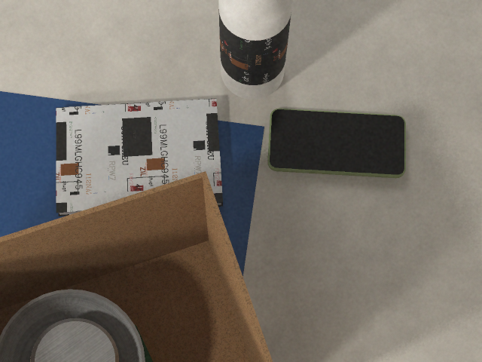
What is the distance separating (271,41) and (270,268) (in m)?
0.252

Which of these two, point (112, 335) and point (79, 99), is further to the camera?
point (79, 99)

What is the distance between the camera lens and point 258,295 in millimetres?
1031

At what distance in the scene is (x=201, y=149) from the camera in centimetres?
106.9

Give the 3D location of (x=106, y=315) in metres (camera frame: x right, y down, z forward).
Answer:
(-0.136, 0.136, 0.944)

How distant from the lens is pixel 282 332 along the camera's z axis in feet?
3.339

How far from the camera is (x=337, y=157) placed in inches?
42.31

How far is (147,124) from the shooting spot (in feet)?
3.539

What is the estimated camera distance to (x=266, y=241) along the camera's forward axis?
1050mm

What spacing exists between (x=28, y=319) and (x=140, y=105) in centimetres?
29.3

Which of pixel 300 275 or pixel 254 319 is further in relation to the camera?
pixel 300 275

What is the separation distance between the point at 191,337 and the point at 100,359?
5.26 inches

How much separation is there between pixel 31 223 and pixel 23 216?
1.3 centimetres

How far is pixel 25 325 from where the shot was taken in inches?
36.22

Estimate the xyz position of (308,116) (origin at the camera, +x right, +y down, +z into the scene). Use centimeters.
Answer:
(7.9, -7.5, 109.1)

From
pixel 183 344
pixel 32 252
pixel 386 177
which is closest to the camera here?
pixel 32 252

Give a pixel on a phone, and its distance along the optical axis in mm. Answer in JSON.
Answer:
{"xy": [337, 143], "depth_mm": 1080}

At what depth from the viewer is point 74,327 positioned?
0.912 m
